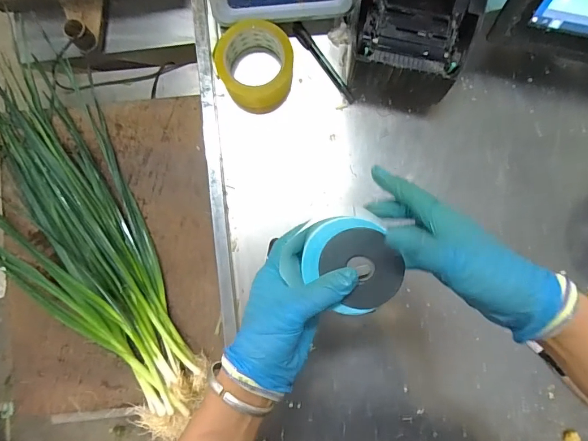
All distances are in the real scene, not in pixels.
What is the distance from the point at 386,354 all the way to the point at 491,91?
1.327 feet

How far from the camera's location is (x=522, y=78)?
572 mm

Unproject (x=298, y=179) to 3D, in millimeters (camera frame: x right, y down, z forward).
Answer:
(6, -60, 570)

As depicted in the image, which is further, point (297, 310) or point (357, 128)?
point (357, 128)

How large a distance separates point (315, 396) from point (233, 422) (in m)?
0.251

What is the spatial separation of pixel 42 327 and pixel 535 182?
2.917ft

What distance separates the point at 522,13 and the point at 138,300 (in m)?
0.736

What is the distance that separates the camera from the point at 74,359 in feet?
2.476

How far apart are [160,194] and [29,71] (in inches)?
13.64

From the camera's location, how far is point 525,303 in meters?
0.273

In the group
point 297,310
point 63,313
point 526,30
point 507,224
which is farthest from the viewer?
point 63,313

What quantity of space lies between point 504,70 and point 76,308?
32.37 inches

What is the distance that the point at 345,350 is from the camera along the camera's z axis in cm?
54.5

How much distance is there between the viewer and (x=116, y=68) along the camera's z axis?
89.2 cm

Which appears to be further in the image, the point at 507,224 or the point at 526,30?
the point at 507,224

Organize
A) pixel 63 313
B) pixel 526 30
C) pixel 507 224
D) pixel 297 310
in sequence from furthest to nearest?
pixel 63 313
pixel 507 224
pixel 526 30
pixel 297 310

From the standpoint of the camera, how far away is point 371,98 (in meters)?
0.567

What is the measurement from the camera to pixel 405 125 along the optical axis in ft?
1.865

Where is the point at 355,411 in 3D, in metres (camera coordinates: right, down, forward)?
(0.085, 0.263, 0.542)

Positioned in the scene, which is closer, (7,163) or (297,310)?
(297,310)

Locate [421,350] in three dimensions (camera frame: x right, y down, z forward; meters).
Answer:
(0.178, 0.181, 0.548)

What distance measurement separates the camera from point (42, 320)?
754mm

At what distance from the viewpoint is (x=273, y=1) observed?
52.5cm
